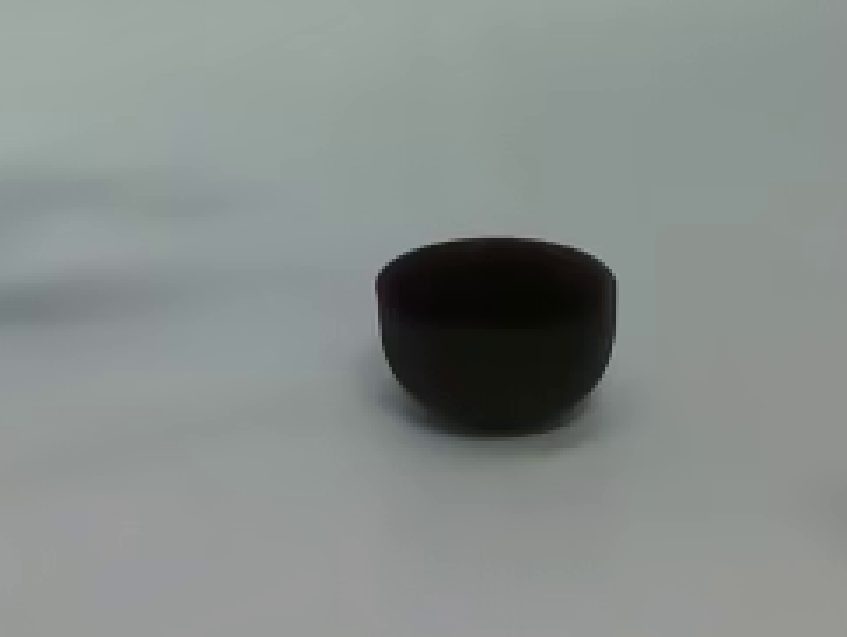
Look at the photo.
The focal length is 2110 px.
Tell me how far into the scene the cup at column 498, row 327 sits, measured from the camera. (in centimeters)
about 43.2 centimeters

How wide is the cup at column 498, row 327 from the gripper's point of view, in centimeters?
about 4.8 centimeters

